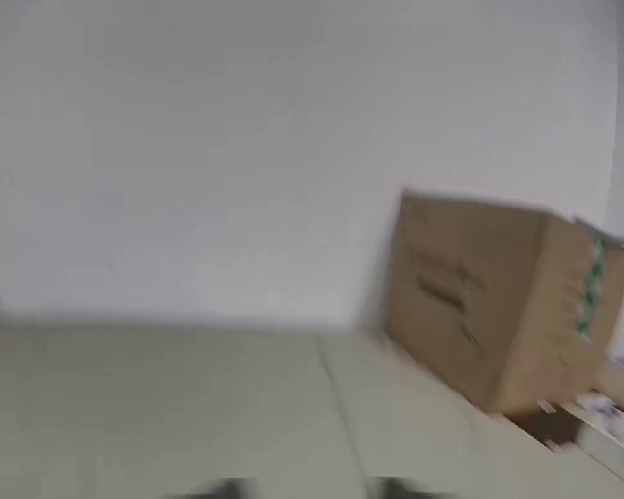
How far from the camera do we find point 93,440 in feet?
1.638

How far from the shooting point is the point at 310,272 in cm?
120.1

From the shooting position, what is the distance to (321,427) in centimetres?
66.7

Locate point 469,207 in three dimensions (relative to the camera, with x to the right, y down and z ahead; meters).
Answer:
(0.437, -0.132, 0.969)

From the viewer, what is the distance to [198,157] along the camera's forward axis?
3.414ft

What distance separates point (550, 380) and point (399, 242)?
0.695 metres

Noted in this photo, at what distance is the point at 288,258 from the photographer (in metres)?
1.170

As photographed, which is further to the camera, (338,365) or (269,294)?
(269,294)

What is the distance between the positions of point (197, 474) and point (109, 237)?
0.764 metres

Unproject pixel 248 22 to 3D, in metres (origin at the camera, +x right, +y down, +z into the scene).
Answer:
(-0.191, -0.731, 1.026)

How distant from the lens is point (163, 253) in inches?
40.84

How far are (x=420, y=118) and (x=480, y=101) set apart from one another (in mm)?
328

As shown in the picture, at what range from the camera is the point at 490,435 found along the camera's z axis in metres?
0.689

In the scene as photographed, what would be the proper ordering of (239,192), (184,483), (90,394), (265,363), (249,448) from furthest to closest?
(239,192) > (265,363) > (90,394) > (249,448) > (184,483)

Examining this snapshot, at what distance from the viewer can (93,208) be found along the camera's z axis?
3.120 ft

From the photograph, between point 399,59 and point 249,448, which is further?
point 399,59

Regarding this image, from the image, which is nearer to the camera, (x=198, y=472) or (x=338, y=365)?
(x=198, y=472)

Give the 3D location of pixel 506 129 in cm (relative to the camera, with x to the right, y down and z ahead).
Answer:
(82.3, -55.5, 141.2)

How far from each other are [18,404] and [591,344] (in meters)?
1.454

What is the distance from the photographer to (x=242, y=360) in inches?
37.79

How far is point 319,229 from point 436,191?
0.487m

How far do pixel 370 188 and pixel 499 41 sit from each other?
977 millimetres

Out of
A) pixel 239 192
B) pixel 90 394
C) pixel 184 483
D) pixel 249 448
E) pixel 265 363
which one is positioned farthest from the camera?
pixel 239 192
